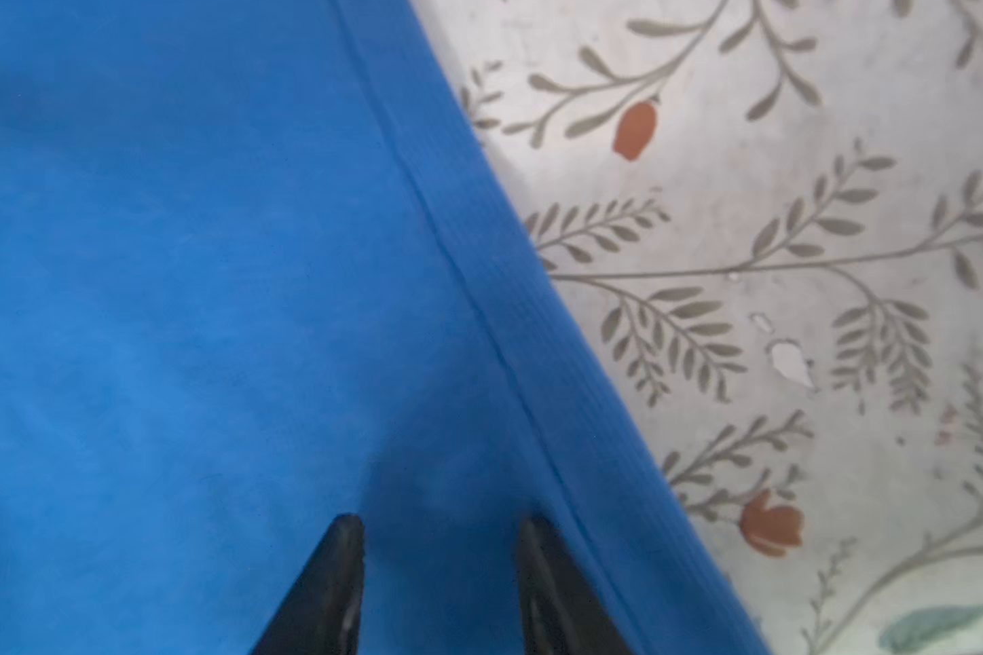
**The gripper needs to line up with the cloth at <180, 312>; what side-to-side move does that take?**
0.057 meters left

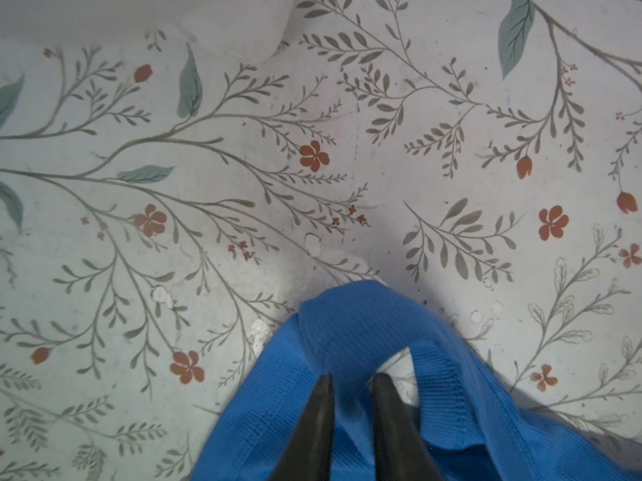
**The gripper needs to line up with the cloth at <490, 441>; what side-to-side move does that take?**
0.061 meters right

